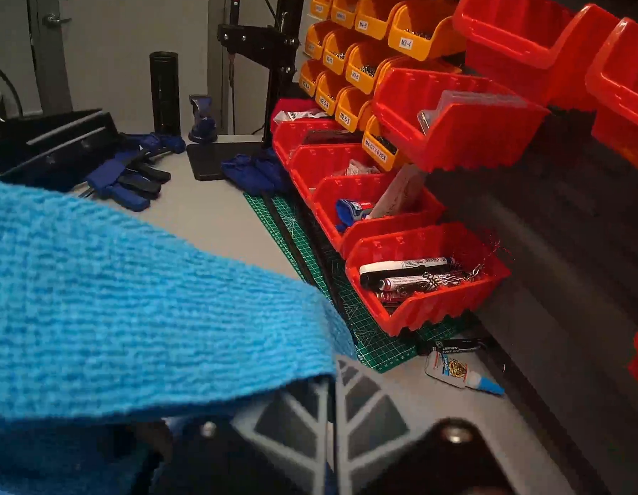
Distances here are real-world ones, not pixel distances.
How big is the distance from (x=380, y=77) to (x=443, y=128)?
23.5 centimetres

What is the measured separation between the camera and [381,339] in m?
0.474

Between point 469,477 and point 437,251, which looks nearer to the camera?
point 469,477

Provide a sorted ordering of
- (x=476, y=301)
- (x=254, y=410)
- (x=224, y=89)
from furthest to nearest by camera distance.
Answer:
(x=224, y=89), (x=476, y=301), (x=254, y=410)

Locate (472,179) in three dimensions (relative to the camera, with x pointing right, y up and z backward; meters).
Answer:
(0.202, 0.091, -0.448)

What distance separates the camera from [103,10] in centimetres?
169.2

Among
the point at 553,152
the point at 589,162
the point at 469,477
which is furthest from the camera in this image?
the point at 553,152

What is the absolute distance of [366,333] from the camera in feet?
1.574

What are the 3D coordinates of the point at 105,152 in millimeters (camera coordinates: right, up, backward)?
(-91, 41, -142)

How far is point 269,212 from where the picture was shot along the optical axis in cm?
66.0

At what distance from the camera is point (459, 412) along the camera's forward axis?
40.8 cm

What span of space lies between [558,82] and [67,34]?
2.406 meters

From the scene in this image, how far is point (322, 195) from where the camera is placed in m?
0.489

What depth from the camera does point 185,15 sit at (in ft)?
6.151

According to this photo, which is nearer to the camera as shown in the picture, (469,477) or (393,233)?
(469,477)

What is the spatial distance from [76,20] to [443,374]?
2.397 meters

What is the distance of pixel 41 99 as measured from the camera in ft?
6.083

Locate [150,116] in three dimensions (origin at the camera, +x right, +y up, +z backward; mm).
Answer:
(-1092, 852, -2191)

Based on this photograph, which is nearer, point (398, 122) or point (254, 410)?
point (254, 410)

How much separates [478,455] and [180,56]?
2.454 metres

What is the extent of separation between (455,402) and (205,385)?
1.404 ft

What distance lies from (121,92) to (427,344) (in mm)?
2342

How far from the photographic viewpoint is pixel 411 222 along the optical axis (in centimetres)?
44.5
